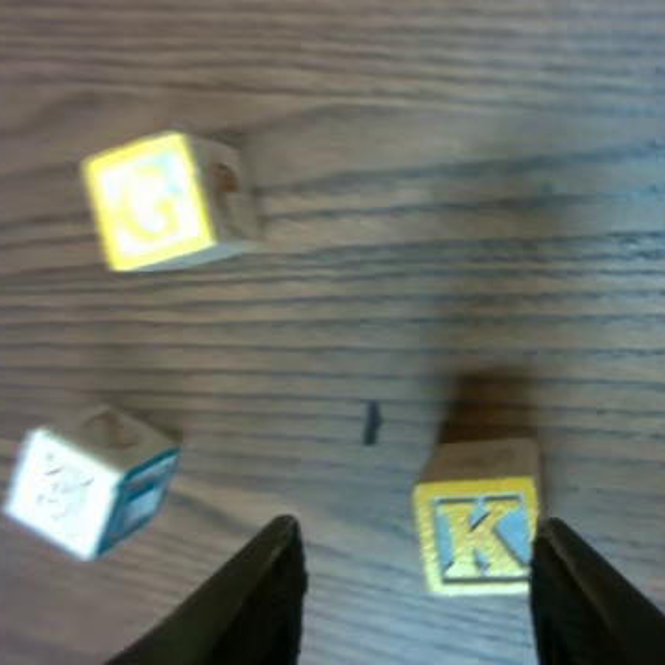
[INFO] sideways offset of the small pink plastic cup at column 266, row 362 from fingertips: No small pink plastic cup in view.
[INFO] the yellow-and-cream block at column 161, row 200 forward distance from tips along the gripper's axis: 3.1 in.
